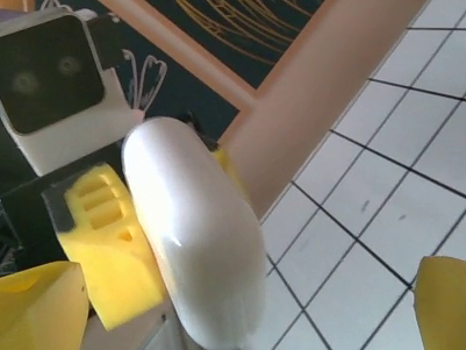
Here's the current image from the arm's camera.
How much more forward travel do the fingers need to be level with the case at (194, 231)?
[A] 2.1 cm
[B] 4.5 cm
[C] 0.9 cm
[C] 0.9 cm
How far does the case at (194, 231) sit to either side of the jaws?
left by 1.2 cm
